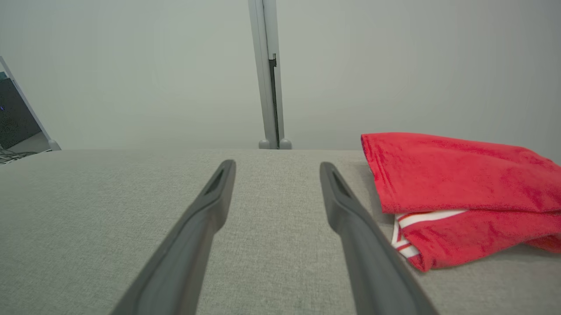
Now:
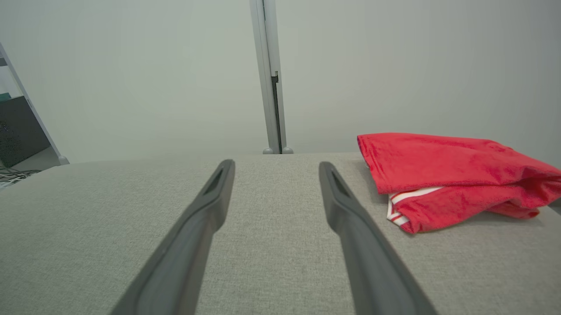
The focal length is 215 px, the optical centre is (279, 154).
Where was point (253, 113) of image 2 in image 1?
[248, 100]
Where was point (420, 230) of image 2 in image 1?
[432, 267]
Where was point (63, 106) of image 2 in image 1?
[49, 87]
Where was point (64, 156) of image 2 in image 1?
[54, 140]
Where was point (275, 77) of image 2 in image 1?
[273, 60]
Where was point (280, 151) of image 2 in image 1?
[278, 143]
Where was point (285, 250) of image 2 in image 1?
[259, 284]
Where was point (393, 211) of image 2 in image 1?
[400, 238]
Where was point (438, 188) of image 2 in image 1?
[459, 211]
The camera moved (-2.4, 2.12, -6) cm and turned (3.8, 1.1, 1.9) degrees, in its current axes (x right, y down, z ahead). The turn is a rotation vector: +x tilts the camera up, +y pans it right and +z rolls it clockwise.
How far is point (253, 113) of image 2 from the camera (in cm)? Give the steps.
Same point in image 1: (248, 100)
Lens distortion: small
Without the rotation = (248, 100) rotated by (-3.8, -1.1, -1.9) degrees = (243, 116)
Shift in x = 243 - 253 = -10 px
Pixels from centre = 243 - 279 = -36 px
Depth = (focal length · move right - pixels from centre · move ahead) / shift = (215 · (-2.4) - (-36) · (-6)) / (-10) = (-516 - 216) / (-10) = -732 / (-10) = 73.2 cm
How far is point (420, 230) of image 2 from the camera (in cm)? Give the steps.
Same point in image 1: (432, 267)
Lens distortion: too large to triangulate
Estimated depth ≈ 24.2 cm
